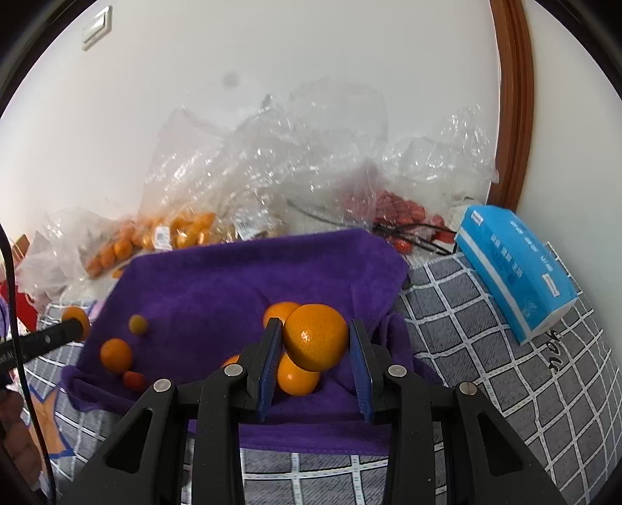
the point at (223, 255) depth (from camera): 0.28 m
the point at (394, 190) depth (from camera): 0.34 m
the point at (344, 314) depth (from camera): 0.22 m
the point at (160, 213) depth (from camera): 0.33 m
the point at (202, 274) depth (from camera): 0.28 m
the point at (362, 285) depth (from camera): 0.23 m
